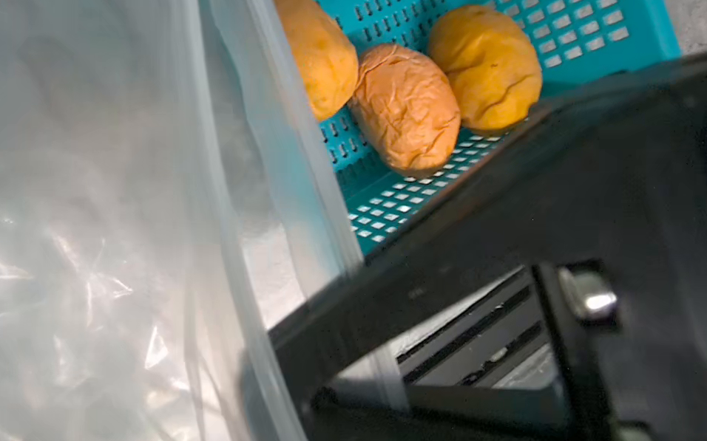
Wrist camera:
Please compute the straight-line distance between point (520,422) and point (409,391). Use m. Digits only.

0.020

Checking: how far is point (601,241) from my camera right now in m? Digits only.

0.074

How far back from the lens is point (673,4) in m? Digits only.

0.536

